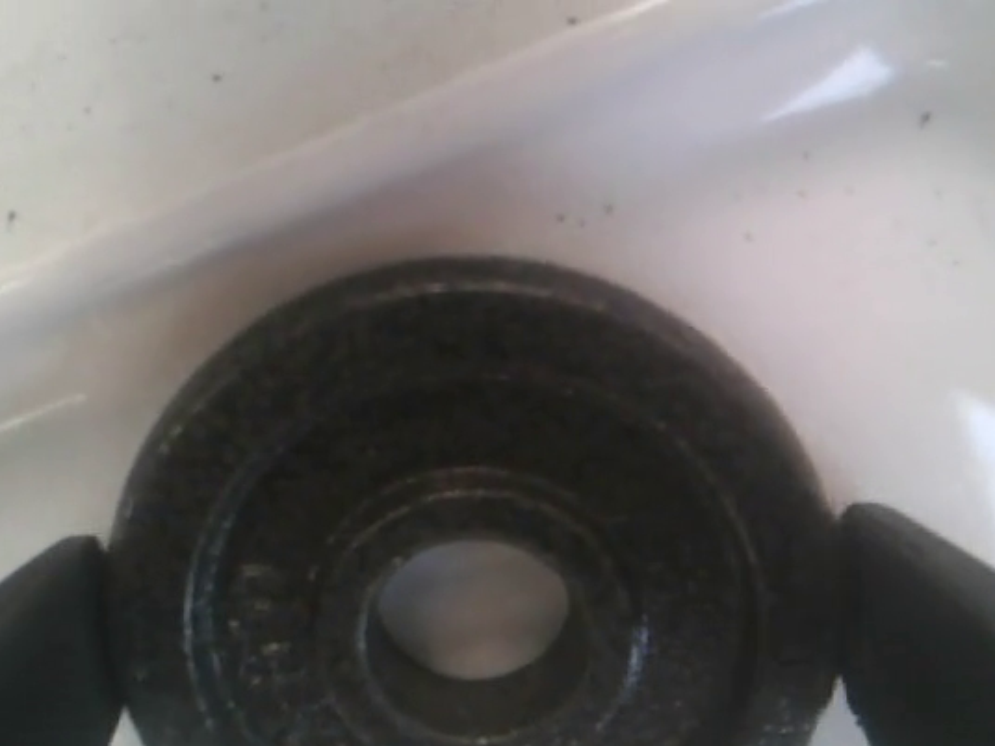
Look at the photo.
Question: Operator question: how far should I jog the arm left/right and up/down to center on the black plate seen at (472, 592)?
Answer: 0.3 centimeters right and 0.6 centimeters up to line up with the black plate seen at (472, 592).

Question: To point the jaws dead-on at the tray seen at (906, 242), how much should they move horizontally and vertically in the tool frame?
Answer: The alignment correction needed for the tray seen at (906, 242) in gripper coordinates is 5.8 centimeters right and 5.0 centimeters up.

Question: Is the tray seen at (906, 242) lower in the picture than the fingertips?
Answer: No.

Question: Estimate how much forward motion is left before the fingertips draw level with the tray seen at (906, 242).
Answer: That'd be 1.5 centimeters.

